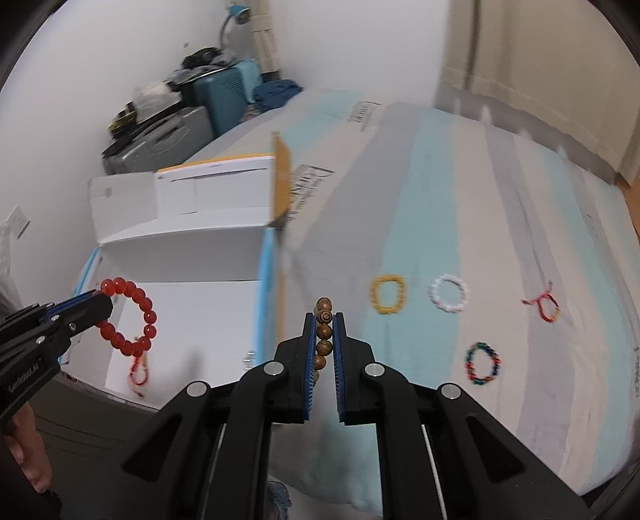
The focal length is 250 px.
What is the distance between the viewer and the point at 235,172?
49.1 cm

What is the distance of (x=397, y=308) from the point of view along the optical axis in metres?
0.358

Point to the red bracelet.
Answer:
[134, 320]

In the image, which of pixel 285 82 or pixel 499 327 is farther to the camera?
pixel 285 82

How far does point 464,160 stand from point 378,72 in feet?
2.103

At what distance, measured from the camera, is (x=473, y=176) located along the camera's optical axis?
2.020ft

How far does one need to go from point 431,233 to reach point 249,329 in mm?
380

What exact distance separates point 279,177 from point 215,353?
0.880 feet

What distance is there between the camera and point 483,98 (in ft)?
2.572

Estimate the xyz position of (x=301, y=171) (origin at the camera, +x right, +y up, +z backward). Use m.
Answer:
(-0.067, 0.239, -0.622)

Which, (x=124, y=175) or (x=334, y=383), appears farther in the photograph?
(x=124, y=175)

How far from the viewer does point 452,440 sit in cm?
4.4

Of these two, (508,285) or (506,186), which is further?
(506,186)

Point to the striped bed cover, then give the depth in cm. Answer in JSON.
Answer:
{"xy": [440, 200], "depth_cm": 53.6}

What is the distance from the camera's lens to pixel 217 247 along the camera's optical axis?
1.080ft

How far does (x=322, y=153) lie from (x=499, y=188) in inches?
21.68

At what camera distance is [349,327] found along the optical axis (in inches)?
13.51

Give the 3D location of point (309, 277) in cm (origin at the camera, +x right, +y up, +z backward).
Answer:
(-2.8, -2.6, -39.7)

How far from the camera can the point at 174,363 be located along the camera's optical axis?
301mm

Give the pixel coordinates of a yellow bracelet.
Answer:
[387,294]

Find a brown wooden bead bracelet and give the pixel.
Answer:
(324, 332)
